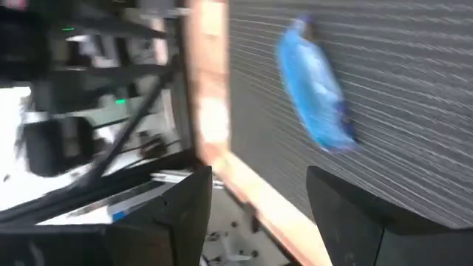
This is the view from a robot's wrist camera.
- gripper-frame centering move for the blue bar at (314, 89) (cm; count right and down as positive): (5.4, -2.0)
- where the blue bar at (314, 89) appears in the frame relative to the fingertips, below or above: above
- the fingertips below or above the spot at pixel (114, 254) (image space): above
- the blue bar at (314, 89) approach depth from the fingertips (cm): 10.7
